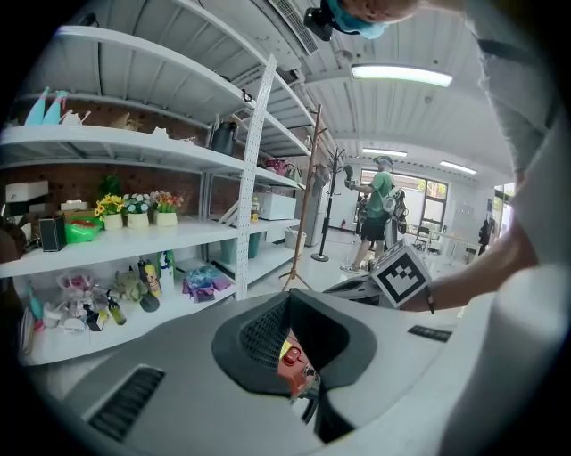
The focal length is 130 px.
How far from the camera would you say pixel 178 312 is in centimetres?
55.0

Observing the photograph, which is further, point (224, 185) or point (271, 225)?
point (224, 185)

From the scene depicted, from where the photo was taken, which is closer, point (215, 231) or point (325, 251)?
point (215, 231)

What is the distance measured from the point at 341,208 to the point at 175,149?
505.3cm

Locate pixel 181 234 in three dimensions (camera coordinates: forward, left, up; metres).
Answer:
(0.568, 0.529, -0.030)

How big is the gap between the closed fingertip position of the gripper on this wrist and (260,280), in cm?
134.6

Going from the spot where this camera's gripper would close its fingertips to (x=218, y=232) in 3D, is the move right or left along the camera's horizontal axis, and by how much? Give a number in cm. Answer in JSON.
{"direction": "left", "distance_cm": 40.7}

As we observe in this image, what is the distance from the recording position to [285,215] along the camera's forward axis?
146.0 cm

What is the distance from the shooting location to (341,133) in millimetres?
2949

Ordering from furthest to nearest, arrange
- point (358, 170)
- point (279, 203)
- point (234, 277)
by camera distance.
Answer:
point (358, 170) → point (279, 203) → point (234, 277)

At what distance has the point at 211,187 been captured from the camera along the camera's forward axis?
1.133m

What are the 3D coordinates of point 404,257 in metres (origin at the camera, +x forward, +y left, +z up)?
(0.141, -0.151, -0.038)

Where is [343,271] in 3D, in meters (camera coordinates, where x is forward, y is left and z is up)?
(1.768, -0.788, -0.601)

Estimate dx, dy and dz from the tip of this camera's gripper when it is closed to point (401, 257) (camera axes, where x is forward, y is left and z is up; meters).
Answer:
(0.033, -0.141, 0.015)

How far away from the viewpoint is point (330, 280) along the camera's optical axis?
4.878 feet

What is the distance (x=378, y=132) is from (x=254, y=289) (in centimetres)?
408.1

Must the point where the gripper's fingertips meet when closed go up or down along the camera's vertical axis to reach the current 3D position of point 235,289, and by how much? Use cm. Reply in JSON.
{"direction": "down", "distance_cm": 39.2}

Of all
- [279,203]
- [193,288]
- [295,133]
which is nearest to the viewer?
[193,288]

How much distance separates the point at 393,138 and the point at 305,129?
212.7cm

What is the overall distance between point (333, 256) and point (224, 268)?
1.810 meters

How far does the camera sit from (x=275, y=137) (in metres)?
1.175

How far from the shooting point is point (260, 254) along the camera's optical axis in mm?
1550

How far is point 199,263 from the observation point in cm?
108.6

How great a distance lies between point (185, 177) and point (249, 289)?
1.172 m

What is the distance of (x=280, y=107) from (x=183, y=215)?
1.482 m

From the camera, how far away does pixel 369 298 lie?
0.174 meters
